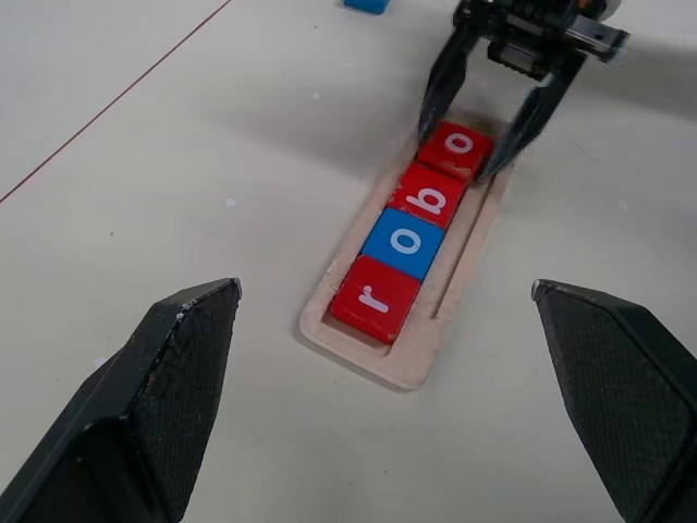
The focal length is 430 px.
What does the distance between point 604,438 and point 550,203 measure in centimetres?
16.5

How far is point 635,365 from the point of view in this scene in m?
0.067

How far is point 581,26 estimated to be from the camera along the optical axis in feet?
0.612

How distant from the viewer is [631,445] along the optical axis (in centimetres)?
6.8

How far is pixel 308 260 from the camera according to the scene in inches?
7.83

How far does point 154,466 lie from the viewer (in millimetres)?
62

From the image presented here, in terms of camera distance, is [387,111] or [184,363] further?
[387,111]

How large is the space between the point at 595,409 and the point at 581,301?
0.020 meters

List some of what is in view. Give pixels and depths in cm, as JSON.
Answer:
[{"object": "wooden tray", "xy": [384, 364], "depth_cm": 17.4}]

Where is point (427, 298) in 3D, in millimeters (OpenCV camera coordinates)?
(34, 15, 188)

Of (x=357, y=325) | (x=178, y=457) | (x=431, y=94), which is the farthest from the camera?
(x=431, y=94)

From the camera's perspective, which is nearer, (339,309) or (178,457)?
(178,457)

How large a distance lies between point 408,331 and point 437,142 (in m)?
0.106

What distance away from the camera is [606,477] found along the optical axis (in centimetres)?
7.5

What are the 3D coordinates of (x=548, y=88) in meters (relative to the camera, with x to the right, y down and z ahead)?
(0.096, -0.084, 0.205)

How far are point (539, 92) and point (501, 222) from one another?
0.066 m

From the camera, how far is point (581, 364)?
82mm

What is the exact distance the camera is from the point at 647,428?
0.212ft
